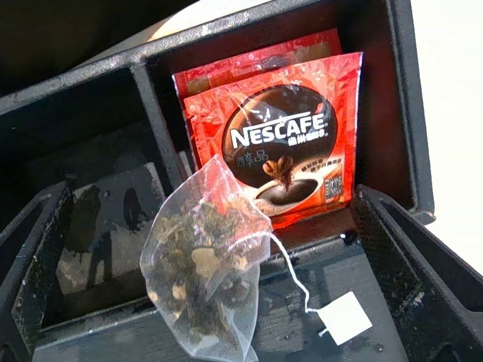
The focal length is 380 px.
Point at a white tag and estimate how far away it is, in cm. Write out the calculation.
Pixel: (343, 316)
Endpoints: (333, 300), (354, 336)
Size in the image = √((354 − 333)² + (336 − 300)²) = 42 px
Real size ≈ 2.2 cm
Distance from the camera = focal length × real size / size in the image = 380 × 2.2 / 42 = 19.9 cm
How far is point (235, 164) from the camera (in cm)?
13.6
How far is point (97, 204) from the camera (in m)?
0.188
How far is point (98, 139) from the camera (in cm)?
18.4
